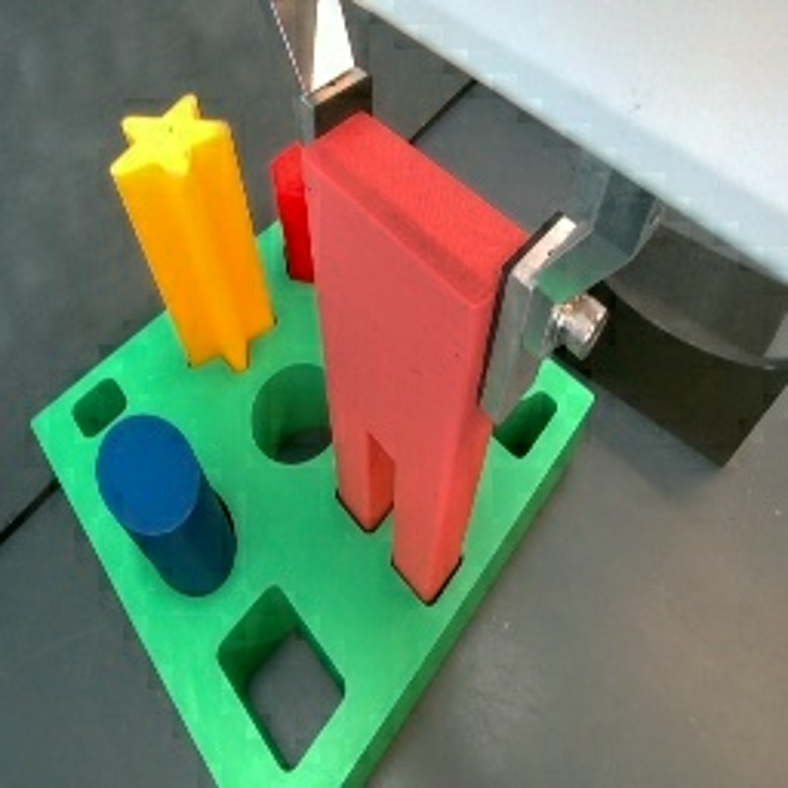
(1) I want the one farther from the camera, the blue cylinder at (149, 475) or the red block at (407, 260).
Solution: the blue cylinder
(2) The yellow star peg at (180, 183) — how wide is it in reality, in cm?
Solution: 5.3 cm
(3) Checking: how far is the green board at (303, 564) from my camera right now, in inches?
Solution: 9.1 in
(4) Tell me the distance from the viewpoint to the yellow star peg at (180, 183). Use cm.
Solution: 21.2 cm
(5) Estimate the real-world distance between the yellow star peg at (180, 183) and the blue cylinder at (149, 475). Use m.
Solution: 0.097 m
